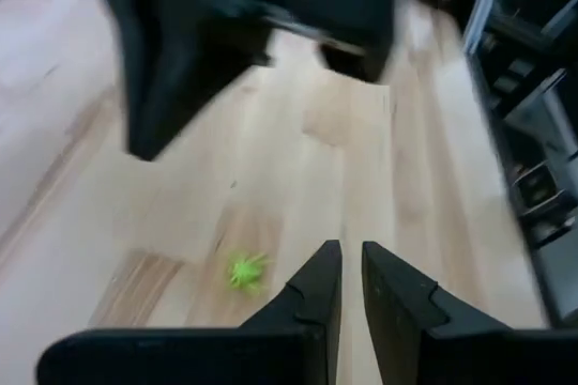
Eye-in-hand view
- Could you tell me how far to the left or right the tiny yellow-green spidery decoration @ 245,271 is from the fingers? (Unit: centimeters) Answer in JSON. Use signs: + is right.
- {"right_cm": -5.7}
